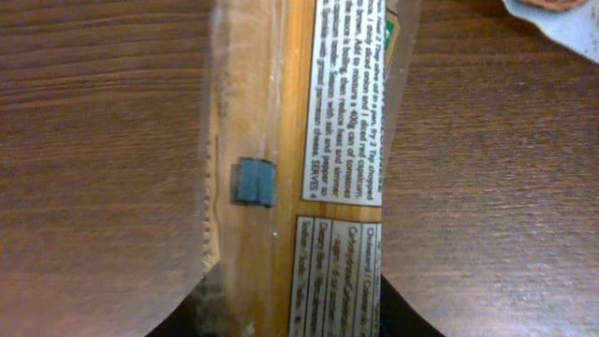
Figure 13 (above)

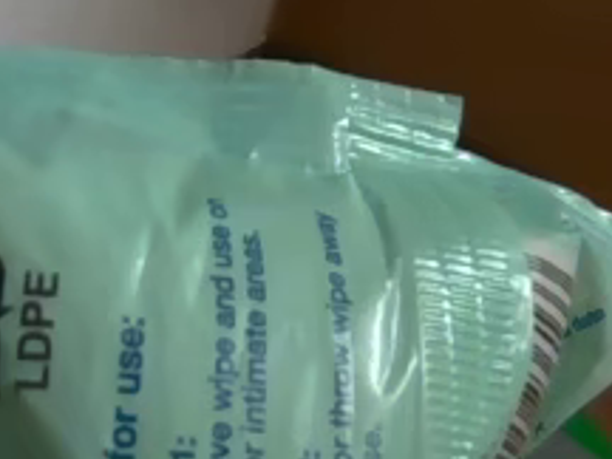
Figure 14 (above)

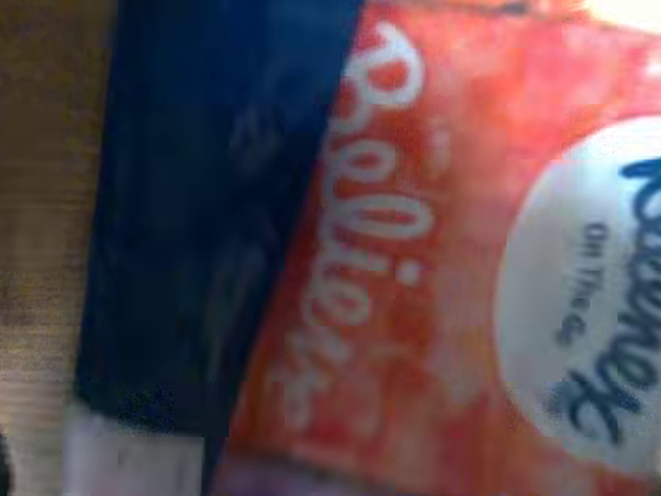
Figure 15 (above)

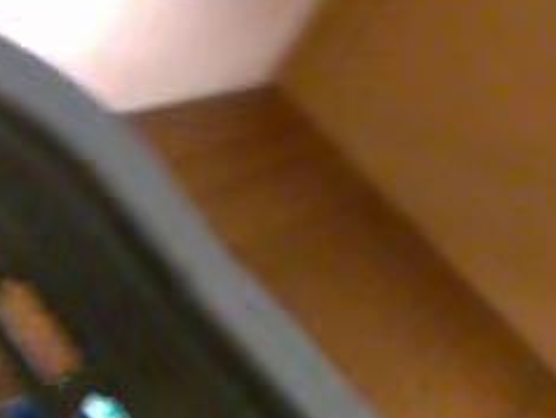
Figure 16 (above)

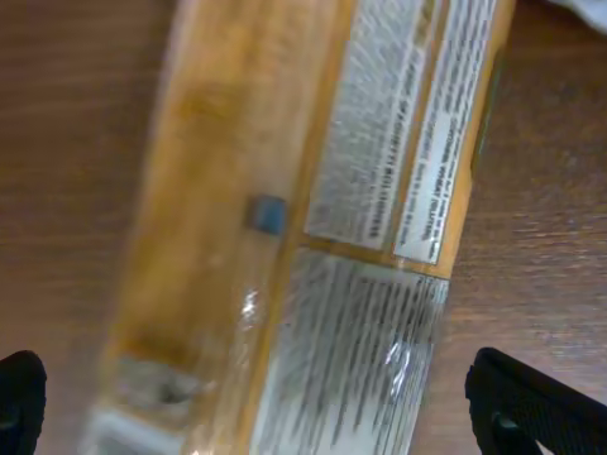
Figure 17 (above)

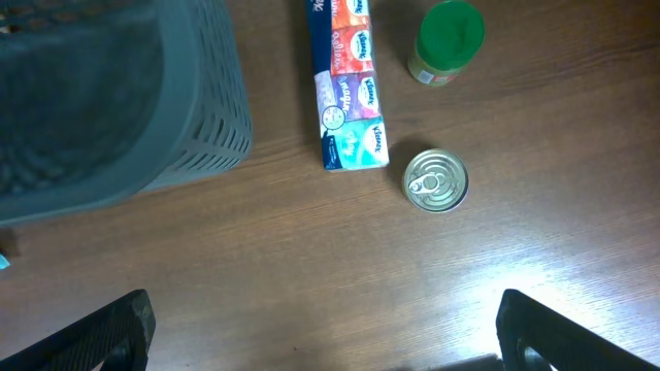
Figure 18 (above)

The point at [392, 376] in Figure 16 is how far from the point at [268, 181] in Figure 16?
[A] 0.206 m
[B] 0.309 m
[A]
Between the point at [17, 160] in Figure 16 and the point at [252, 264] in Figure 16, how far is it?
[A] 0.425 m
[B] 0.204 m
[A]
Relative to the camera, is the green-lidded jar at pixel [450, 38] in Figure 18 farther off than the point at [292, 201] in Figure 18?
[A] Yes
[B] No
[B]
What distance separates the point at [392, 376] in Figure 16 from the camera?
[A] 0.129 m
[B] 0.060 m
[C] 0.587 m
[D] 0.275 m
[C]
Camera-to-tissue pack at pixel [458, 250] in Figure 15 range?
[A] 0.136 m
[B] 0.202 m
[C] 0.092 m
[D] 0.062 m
[D]
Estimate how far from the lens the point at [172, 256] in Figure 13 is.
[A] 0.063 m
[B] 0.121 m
[B]
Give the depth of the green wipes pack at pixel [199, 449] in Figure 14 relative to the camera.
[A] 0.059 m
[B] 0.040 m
[A]
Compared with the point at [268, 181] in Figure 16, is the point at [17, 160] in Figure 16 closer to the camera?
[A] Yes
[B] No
[A]
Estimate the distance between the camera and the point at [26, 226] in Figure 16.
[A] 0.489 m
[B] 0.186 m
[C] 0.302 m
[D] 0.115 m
[B]
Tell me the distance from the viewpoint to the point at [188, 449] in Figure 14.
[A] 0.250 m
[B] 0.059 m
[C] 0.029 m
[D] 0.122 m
[B]
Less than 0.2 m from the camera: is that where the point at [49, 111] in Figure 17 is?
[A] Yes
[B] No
[A]
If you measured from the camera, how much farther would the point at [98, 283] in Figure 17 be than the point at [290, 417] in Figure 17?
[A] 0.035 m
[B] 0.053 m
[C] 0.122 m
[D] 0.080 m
[A]
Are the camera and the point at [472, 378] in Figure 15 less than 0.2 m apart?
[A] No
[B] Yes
[B]
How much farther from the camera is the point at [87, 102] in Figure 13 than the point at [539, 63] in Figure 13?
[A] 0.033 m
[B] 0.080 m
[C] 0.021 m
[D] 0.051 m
[C]
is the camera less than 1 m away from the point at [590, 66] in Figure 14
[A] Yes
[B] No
[A]
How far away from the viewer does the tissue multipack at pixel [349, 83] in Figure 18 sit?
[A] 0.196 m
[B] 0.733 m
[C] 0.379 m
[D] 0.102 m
[C]
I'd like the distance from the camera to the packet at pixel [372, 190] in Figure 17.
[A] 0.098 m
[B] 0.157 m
[A]
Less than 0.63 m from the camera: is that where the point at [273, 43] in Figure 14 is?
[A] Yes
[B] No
[B]
